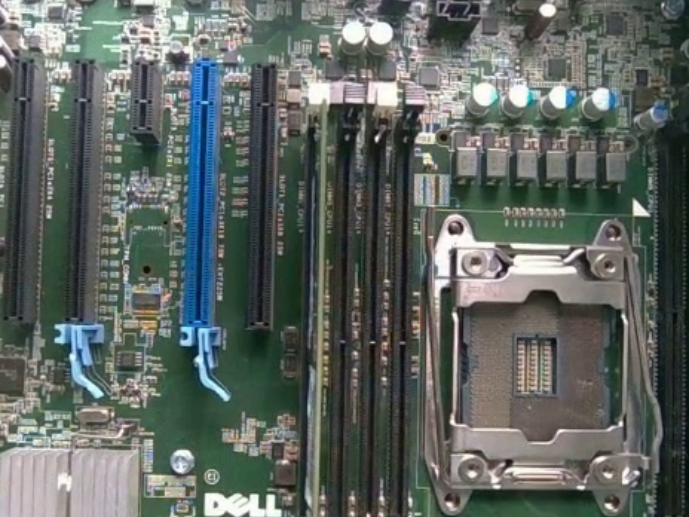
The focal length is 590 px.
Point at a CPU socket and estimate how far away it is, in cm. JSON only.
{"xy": [538, 385], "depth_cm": 20.2}
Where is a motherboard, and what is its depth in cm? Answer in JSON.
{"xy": [260, 248], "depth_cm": 20.1}
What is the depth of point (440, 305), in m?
0.203
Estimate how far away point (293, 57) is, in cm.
20.8
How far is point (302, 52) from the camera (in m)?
0.208
